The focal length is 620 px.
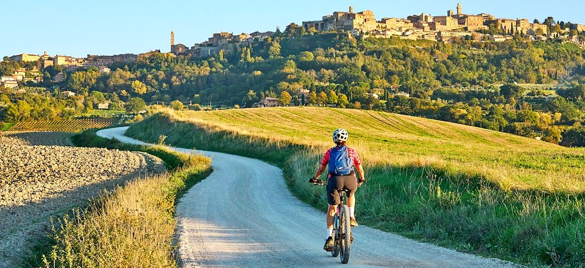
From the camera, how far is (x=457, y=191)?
13023 mm

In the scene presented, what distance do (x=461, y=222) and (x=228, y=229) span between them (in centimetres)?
475

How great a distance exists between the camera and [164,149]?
38125 mm

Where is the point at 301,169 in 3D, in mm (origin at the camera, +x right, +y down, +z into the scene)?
(306, 1236, 21391)

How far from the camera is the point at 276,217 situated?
14.4 metres

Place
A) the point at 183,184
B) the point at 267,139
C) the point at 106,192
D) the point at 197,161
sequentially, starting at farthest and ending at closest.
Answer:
the point at 267,139 > the point at 197,161 > the point at 183,184 > the point at 106,192

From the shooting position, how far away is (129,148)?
4512 centimetres

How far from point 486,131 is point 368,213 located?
55449 mm

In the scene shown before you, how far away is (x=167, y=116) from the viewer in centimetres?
5825

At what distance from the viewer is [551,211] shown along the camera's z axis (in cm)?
1035

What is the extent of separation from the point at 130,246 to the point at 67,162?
94.3 ft

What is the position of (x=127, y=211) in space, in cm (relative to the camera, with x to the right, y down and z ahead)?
(-327, 154, 1224)

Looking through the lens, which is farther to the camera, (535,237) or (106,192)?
(106,192)

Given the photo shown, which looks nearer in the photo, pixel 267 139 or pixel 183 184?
pixel 183 184

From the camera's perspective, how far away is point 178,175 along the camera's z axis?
23.3 meters

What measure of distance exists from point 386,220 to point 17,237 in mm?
8688

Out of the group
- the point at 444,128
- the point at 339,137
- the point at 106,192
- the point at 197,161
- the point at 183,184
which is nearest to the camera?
the point at 339,137

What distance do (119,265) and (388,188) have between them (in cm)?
819

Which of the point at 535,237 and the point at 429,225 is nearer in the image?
the point at 535,237

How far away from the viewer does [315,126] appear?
215 ft

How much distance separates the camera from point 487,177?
14367mm

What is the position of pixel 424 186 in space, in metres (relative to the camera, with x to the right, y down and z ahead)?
(3.05, 1.22, 14.25)

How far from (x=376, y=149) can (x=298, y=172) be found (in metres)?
10.7
